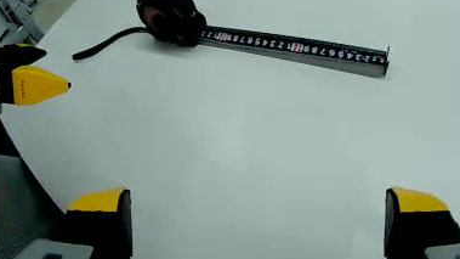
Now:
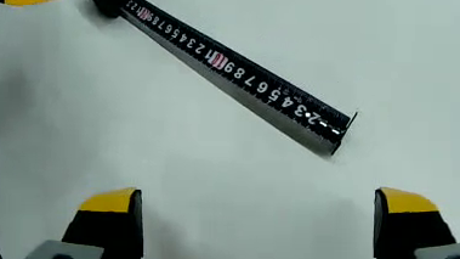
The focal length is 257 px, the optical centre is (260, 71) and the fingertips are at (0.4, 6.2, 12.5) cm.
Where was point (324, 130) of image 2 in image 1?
[376, 62]
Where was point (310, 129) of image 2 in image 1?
[368, 63]
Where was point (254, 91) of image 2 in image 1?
[328, 55]
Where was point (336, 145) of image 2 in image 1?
[385, 68]
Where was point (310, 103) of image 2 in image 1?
[362, 52]
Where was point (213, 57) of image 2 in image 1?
[293, 47]
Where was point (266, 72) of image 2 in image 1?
[330, 43]
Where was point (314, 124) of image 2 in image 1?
[369, 61]
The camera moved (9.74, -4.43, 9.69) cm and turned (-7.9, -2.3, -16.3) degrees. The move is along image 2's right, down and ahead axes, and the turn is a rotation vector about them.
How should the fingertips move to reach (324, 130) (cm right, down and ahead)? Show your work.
Same point in image 1: (376, 62)
Lens distortion: too large to triangulate
Estimated depth ≈ 15.2 cm
Right of the camera ≈ 3.9 cm
Down from the camera ≈ 3.6 cm
Offset = (right, down, depth) − fingertips = (3.9, 3.6, 15.2) − (0.4, 6.2, 12.5) = (3.5, -2.6, 2.7) cm
Between the fingers? no
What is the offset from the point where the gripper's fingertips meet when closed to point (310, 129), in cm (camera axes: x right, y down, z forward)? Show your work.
Same point in image 1: (368, 63)
Lens distortion: too large to triangulate
Estimated depth ≈ 15.4 cm
Right of the camera ≈ 3.1 cm
Down from the camera ≈ 3.6 cm
Offset = (right, down, depth) − fingertips = (3.1, 3.6, 15.4) − (0.4, 6.2, 12.5) = (2.7, -2.6, 2.9) cm
Between the fingers? no
